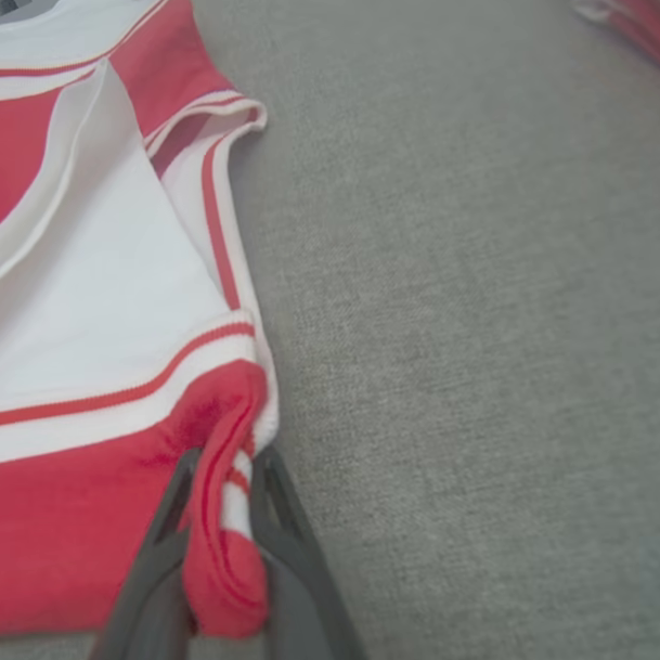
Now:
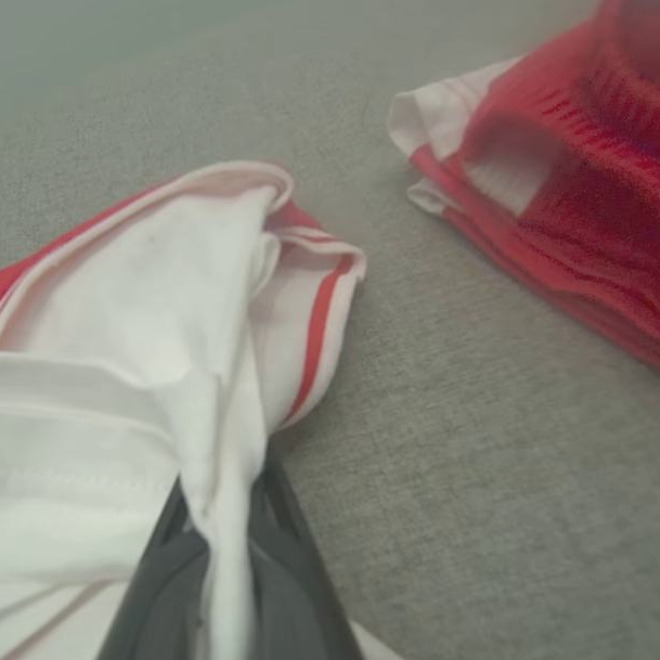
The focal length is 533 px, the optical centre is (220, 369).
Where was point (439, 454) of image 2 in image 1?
[606, 200]
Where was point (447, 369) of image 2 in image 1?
[612, 139]
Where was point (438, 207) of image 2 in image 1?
[603, 14]
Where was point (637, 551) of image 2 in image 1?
out of view
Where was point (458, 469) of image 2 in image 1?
[624, 209]
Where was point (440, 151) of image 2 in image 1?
out of view
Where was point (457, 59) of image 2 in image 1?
out of view
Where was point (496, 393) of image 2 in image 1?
[659, 156]
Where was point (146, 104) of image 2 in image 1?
out of view
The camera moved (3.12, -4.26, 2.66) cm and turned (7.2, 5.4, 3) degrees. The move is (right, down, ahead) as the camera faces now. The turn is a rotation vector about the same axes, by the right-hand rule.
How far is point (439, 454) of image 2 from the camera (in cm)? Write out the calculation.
Match in image 1: (606, 200)
Lens distortion: too large to triangulate
Estimated depth ≈ 10.1 cm
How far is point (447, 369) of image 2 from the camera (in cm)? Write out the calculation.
Match in image 1: (612, 139)
Lens distortion: too large to triangulate
Estimated depth ≈ 11.1 cm
